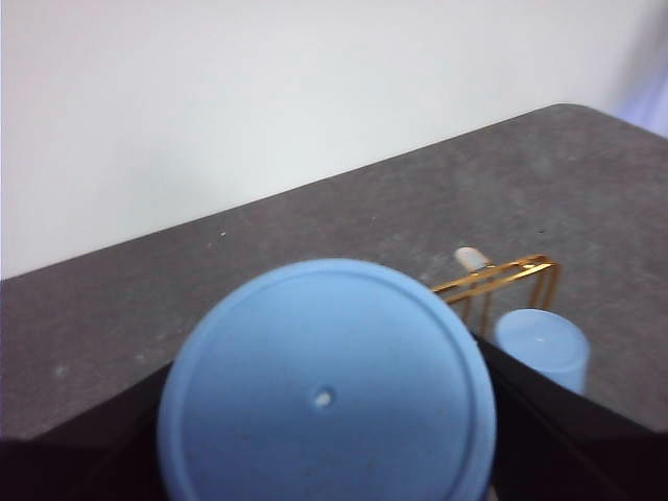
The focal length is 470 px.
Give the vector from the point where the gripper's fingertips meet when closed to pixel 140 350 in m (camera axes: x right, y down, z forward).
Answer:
(-0.217, 0.080, 0.381)

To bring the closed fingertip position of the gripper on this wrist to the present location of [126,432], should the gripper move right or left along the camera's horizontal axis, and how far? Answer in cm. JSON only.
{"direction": "left", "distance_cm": 3.7}

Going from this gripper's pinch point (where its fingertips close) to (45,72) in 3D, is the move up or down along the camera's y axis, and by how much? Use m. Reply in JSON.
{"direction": "up", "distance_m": 0.218}

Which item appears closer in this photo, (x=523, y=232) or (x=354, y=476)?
(x=354, y=476)

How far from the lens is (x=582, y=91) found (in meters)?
0.949

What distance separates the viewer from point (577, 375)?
1.011 feet

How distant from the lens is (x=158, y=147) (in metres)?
0.610

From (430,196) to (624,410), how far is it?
1.258 ft

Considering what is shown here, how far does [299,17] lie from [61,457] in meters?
0.629

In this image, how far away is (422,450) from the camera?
0.085m

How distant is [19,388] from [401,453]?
1.746 feet

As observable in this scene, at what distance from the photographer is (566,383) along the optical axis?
305 mm

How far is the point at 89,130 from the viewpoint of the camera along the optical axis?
56.1cm

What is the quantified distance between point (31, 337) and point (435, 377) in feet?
1.905

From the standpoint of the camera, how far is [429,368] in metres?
0.092

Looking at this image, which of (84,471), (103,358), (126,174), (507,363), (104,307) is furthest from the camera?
(126,174)

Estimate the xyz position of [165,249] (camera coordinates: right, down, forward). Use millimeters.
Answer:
(-240, -2, 646)

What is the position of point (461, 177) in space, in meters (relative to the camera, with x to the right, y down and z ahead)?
(0.190, -0.116, 0.750)

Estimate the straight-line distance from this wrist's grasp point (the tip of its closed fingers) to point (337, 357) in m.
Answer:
0.040

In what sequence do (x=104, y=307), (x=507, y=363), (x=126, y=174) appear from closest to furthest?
1. (x=507, y=363)
2. (x=104, y=307)
3. (x=126, y=174)

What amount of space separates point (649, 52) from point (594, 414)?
3.820ft

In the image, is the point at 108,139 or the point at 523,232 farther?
the point at 523,232

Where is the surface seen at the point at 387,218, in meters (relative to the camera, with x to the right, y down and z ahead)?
(0.066, -0.047, 0.678)

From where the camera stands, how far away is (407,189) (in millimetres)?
733

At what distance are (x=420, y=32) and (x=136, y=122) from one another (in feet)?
1.373

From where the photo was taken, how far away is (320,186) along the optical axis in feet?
2.463

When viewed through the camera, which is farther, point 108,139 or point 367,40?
point 367,40
